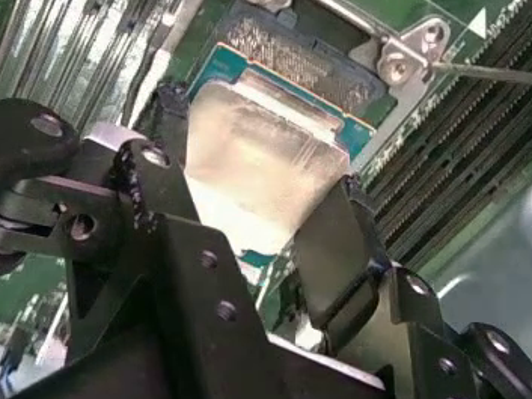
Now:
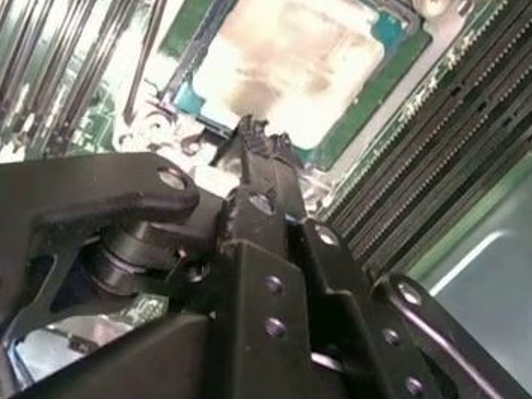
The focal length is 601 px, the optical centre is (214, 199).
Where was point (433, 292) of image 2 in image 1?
hidden
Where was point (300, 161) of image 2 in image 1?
hidden
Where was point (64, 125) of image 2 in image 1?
hidden
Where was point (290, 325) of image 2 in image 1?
on the gripper
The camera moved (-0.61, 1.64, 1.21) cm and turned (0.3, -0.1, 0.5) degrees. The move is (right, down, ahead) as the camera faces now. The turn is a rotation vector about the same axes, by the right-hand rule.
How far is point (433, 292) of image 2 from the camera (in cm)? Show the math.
Same point in image 1: hidden, so can't triangulate
Estimated depth ~ 21.4 cm
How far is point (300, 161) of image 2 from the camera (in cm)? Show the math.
Same point in image 1: hidden, so can't triangulate
Estimated depth ~ 18.7 cm
